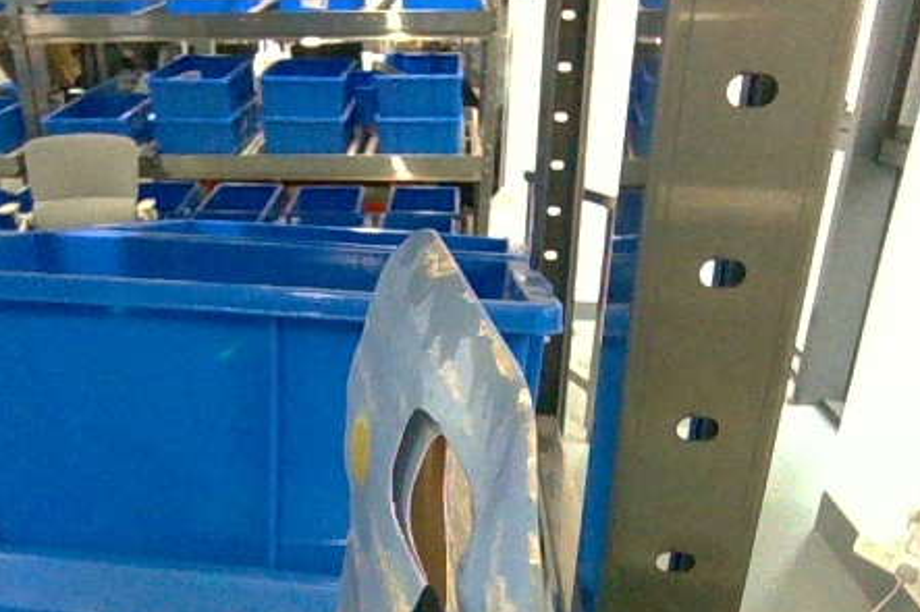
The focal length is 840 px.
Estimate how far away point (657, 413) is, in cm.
26.3
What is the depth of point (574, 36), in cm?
81.3
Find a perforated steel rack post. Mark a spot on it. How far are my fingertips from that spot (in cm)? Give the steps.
Where the fingertips would meet: pixel (455, 610), depth: about 10.1 cm
Perforated steel rack post: pixel (736, 320), depth: about 24.8 cm
Ahead = object depth - fingertip depth = 24.8 - 10.1 = 14.7 cm
Right of the fingertips: about 9.6 cm
Down from the fingertips: about -5.3 cm
Total distance = sqrt(ahead^2 + right^2 + down^2) = sqrt(14.7^2 + 9.6^2 + (-5.3)^2) = 18.3 cm
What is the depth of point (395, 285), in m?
0.152
